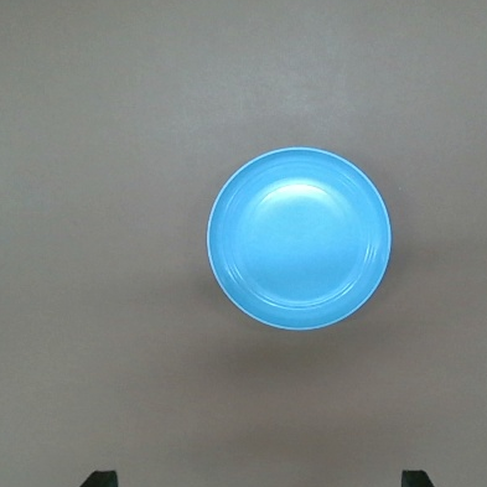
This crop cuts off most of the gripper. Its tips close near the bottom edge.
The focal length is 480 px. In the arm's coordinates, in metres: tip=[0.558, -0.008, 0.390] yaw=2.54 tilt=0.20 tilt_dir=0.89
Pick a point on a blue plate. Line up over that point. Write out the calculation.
Blue plate: pixel (300, 234)
Where the gripper would land: (287, 257)
Gap right in the image ≈ 0.015 m
Gap up in the image ≈ 0.024 m
Image right, in the arm's axes = (cos(yaw), sin(yaw)) = (cos(2.54), sin(2.54)) = (-0.824, 0.566)
Image up, in the arm's axes = (-sin(yaw), cos(yaw)) = (-0.566, -0.824)
Move = gap right × image right + gap up × image up = 0.015 × (-0.824, 0.566) + 0.024 × (-0.566, -0.824) = (-0.026, -0.011) m
New position = tip + move = (0.558, -0.008) + (-0.026, -0.011) = (0.532, -0.019) m
Distance to move = √((-0.026)² + (-0.011)²) = 0.028 m
Lined up to begin with (within 0.02 m)? 0.028 ≥ 0.02, so no
